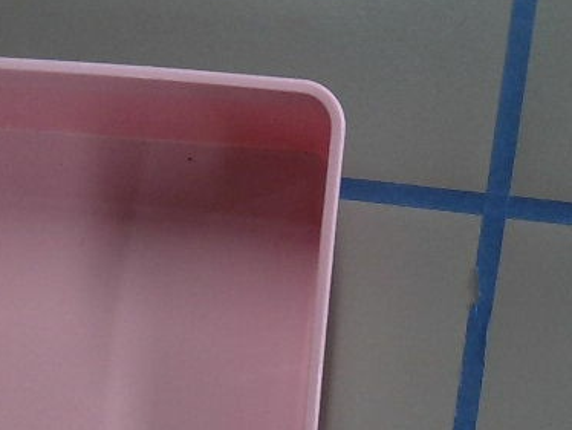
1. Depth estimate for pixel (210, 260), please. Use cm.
About 33.5 centimeters.
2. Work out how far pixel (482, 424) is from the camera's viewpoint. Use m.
That's 0.320 meters.
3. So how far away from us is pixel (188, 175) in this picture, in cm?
33.8 centimeters, roughly.
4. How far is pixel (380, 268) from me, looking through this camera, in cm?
32.8 centimeters or so.
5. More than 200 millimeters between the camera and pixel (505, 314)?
Yes
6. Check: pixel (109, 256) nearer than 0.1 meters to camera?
No
